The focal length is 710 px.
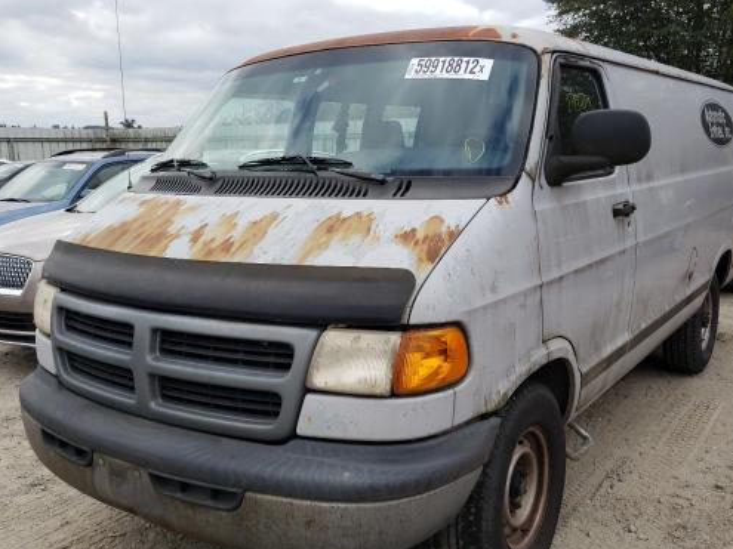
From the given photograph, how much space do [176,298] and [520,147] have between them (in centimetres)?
141

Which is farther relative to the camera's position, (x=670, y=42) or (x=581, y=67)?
(x=670, y=42)

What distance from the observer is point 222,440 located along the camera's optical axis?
7.48 ft

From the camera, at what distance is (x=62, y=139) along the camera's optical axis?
27107 millimetres

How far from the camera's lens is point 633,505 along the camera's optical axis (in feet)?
11.5

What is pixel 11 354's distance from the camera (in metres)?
6.39

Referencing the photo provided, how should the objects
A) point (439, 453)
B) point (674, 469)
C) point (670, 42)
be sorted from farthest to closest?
point (670, 42) > point (674, 469) > point (439, 453)

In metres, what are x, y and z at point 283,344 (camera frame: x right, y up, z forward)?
(-0.26, -0.22, 2.19)

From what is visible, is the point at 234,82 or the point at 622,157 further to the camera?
the point at 234,82

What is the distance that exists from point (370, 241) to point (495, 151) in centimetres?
71

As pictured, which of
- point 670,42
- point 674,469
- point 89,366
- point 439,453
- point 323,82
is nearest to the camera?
point 439,453

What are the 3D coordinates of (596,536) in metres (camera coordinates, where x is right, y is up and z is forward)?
(1.07, -1.22, 3.23)

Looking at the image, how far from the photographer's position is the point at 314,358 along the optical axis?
2161 mm

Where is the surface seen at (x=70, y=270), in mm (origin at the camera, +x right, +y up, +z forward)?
(-1163, 16, 2795)

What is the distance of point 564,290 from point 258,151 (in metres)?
1.47

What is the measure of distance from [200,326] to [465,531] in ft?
3.89

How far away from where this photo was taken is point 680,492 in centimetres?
364

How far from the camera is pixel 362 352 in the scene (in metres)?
2.15

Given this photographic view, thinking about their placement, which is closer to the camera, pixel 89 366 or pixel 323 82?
pixel 89 366

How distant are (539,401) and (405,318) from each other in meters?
0.87

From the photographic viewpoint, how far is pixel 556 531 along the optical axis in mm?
3227

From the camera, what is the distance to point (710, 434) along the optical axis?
441 cm

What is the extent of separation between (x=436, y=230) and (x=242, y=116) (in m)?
1.53
